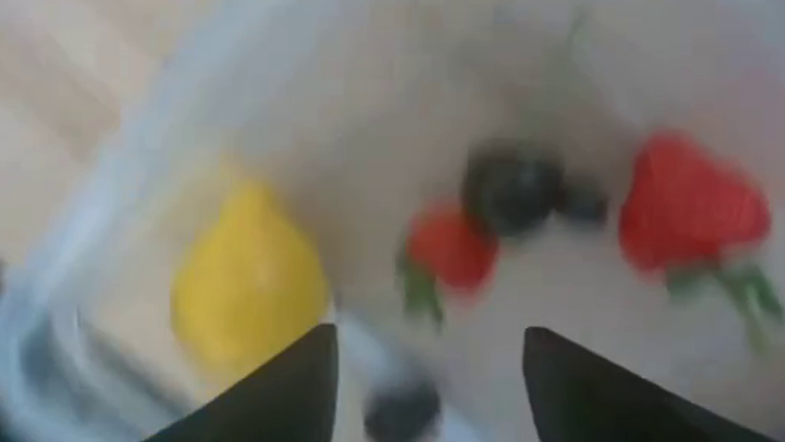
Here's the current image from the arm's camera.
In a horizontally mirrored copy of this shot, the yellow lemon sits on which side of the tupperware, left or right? left
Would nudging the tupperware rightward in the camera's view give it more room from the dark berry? no
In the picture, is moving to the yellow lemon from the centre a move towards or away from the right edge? away from
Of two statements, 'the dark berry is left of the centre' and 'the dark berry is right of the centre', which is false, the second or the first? the first
